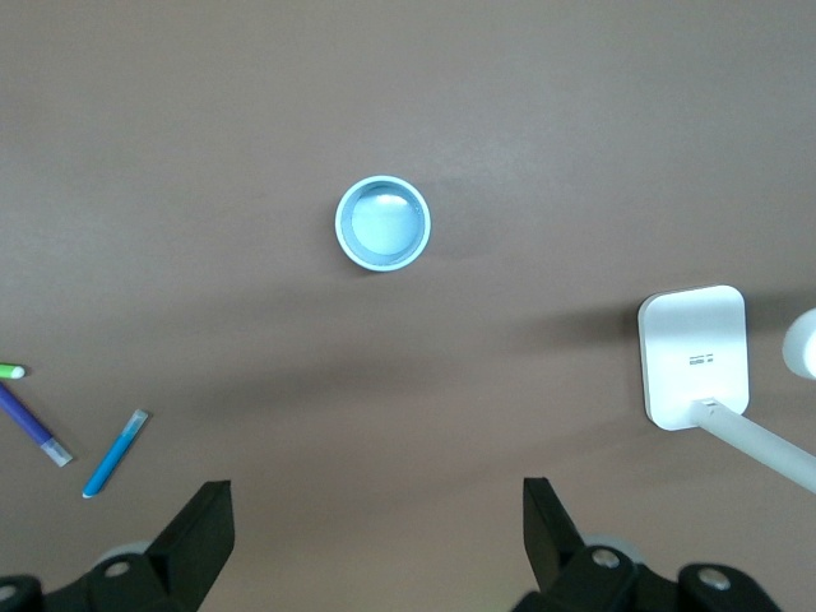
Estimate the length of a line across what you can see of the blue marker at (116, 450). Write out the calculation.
Actual size ≈ 13.2 cm
Edges: (86, 497), (143, 411)
Size in the image = √((143 − 86)² + (497 − 411)²) = 103 px
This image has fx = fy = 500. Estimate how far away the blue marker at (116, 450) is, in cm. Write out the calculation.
Distance = focal length × actual size / size in the image = 500 × 13.2 / 103 = 64.1 cm
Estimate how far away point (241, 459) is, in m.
0.61
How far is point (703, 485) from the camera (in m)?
0.62
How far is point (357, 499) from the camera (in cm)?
62.2
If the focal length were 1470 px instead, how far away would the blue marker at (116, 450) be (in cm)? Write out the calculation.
Distance = focal length × actual size / size in the image = 1470 × 13.2 / 103 = 188.4 cm
